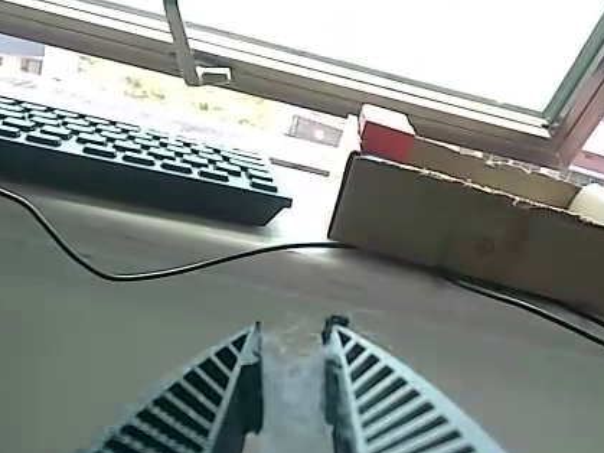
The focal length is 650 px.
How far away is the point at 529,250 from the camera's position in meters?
0.350

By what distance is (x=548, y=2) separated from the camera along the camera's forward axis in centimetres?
68.1

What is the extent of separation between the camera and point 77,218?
325 mm

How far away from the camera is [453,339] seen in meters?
0.384

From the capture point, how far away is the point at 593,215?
1.409 feet

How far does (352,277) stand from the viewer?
0.349 metres

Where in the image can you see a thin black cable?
(126, 276)

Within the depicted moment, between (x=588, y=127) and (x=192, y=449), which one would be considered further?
(x=588, y=127)

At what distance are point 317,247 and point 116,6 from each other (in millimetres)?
474

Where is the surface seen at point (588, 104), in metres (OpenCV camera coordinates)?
(0.315, -0.134, 0.722)

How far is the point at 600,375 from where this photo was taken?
0.397 m

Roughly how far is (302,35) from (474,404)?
0.460m

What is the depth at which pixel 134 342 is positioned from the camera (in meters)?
0.380

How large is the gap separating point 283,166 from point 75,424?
22.8 cm

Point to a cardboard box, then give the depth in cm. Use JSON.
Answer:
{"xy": [500, 234], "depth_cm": 34.8}

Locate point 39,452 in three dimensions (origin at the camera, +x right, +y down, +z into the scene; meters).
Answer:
(-0.164, 0.141, 0.405)

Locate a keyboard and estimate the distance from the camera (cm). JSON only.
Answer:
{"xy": [55, 140], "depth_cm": 32.9}

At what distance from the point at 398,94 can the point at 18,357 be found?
0.495 metres

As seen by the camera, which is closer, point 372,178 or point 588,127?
point 372,178

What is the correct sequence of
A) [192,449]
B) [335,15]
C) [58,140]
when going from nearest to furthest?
[192,449] → [58,140] → [335,15]
